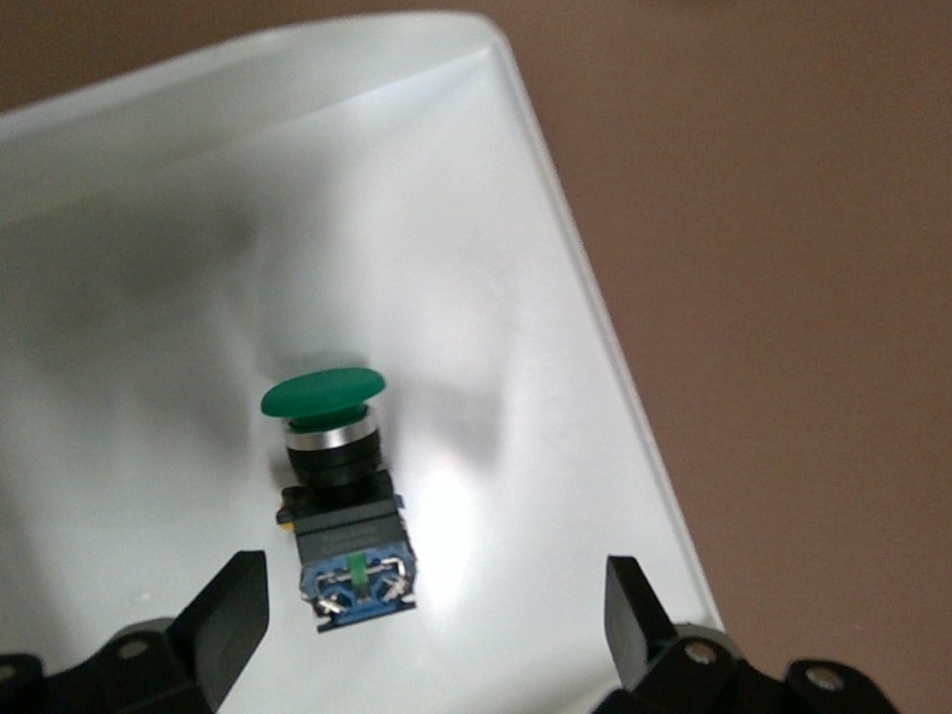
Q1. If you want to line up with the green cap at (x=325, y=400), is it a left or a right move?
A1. Left.

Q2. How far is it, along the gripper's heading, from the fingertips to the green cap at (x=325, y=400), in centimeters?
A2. Approximately 5 centimeters.

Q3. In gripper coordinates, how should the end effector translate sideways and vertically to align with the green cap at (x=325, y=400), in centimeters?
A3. Left 4 centimeters; up 4 centimeters.

